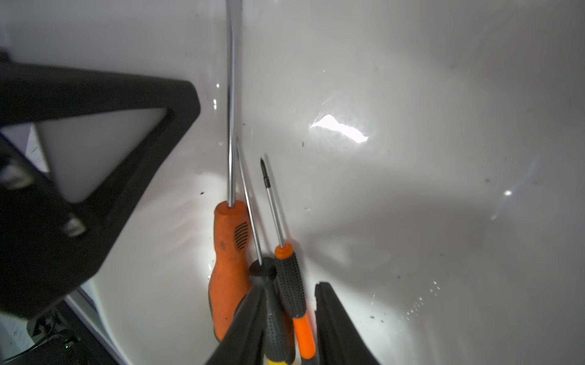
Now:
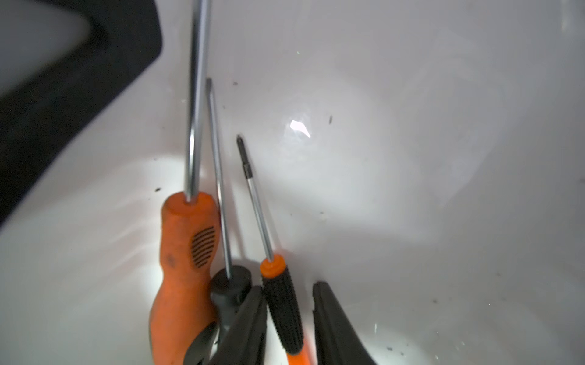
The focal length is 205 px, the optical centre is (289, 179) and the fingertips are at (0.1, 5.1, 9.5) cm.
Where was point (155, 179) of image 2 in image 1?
[200, 186]
